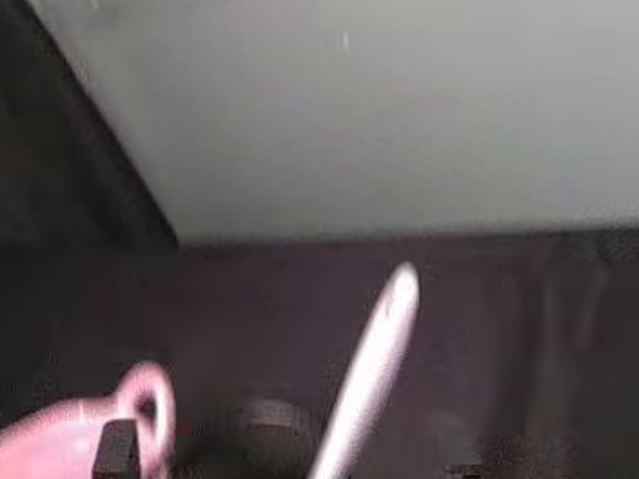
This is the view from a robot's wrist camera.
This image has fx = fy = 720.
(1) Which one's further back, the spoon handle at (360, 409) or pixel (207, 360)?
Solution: Pixel (207, 360)
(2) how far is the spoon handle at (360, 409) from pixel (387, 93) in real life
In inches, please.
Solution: 25.3 in
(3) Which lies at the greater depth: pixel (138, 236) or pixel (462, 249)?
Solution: Pixel (138, 236)
